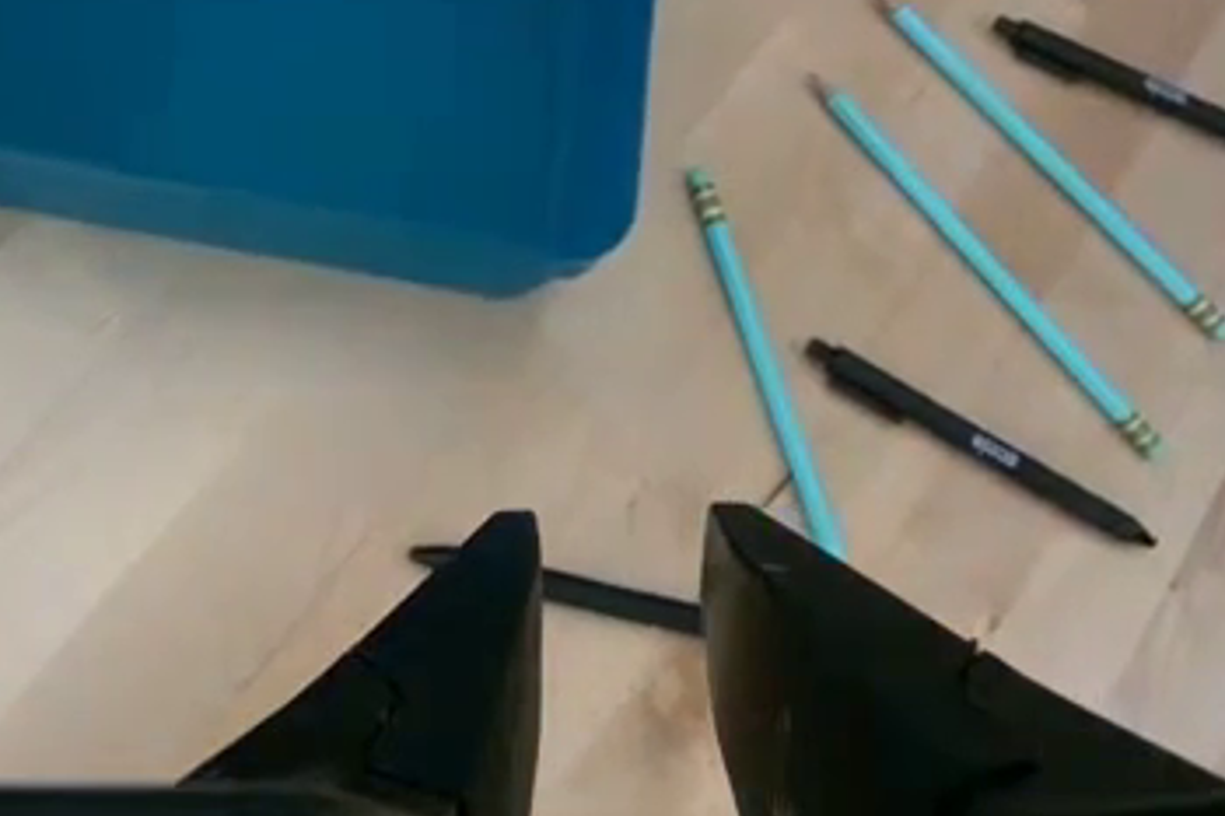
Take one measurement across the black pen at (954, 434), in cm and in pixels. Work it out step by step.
True size ≈ 14.4 cm
Opposite edges: (806, 349), (1145, 545)
Size in pixels = √((1145 - 806)² + (545 - 349)²) = 392 px
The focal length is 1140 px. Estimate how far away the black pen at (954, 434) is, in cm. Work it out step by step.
Distance = focal length × true size / size in pixels = 1140 × 14.4 / 392 = 41.9 cm
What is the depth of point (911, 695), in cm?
6.6
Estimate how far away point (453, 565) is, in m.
0.088
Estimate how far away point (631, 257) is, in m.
0.389
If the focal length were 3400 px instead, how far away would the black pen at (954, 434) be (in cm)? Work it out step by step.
Distance = focal length × true size / size in pixels = 3400 × 14.4 / 392 = 124.9 cm
